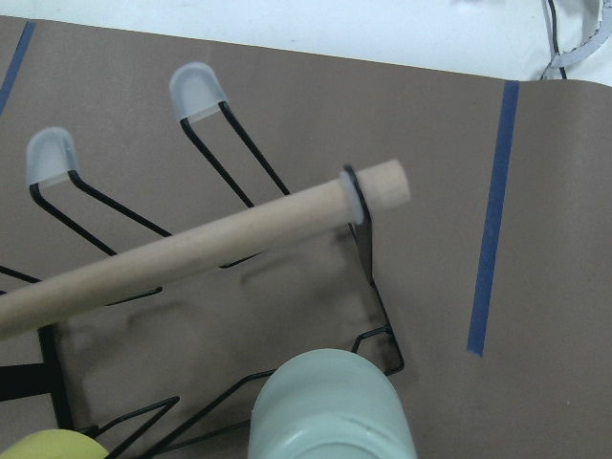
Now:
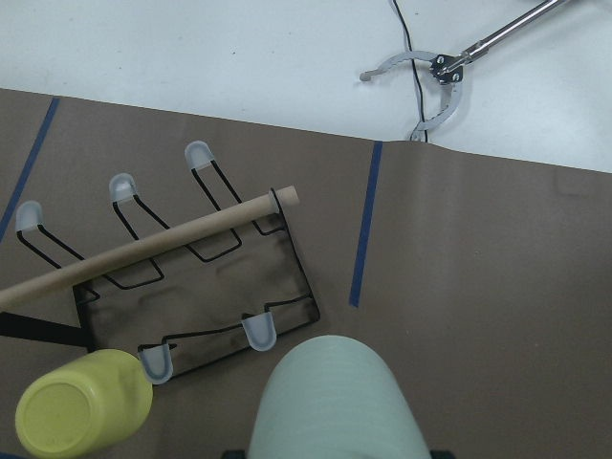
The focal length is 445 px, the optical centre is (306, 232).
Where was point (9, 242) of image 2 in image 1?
out of view
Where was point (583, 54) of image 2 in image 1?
out of view
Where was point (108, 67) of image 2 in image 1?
out of view
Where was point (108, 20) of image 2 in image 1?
out of view
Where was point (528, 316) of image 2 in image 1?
out of view
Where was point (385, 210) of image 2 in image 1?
[526, 190]
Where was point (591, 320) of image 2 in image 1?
out of view
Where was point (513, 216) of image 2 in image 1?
out of view
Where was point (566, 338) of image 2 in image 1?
out of view
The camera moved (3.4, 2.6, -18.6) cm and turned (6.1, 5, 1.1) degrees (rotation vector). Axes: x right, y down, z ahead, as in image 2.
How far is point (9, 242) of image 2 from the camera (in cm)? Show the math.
Match in image 1: out of view, so can't triangulate
Estimated depth: about 50.9 cm
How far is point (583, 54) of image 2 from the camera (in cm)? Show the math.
Match in image 1: out of view, so can't triangulate
Estimated depth: about 64.8 cm
